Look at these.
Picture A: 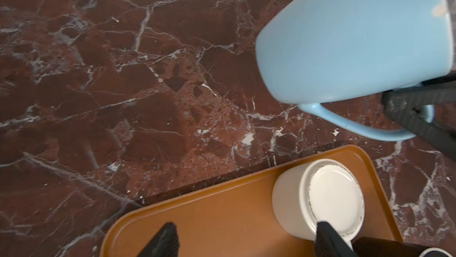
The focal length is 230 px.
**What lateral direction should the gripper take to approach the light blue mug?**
right

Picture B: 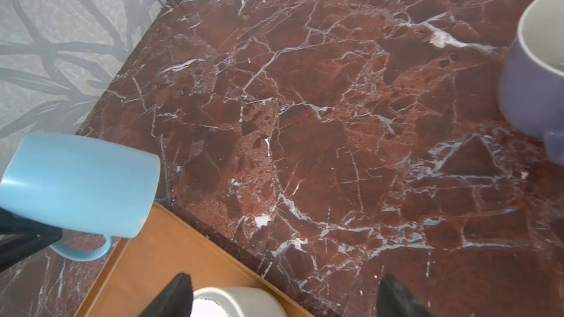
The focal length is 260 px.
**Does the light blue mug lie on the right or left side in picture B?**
left

